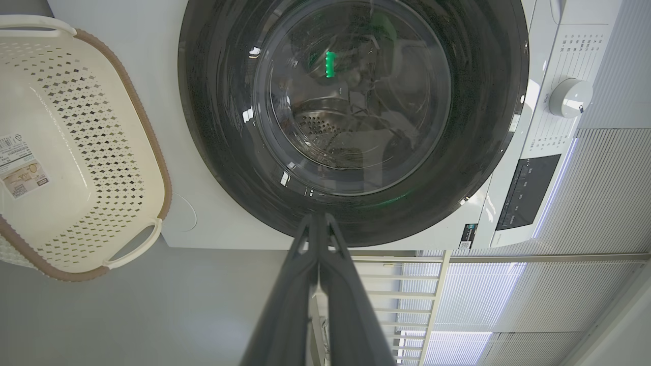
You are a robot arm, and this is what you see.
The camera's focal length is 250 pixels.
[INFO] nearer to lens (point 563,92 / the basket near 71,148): point 563,92
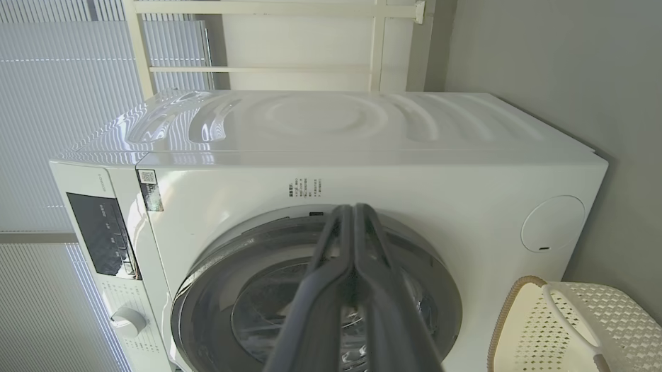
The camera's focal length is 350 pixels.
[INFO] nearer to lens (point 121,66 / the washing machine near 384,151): washing machine near 384,151
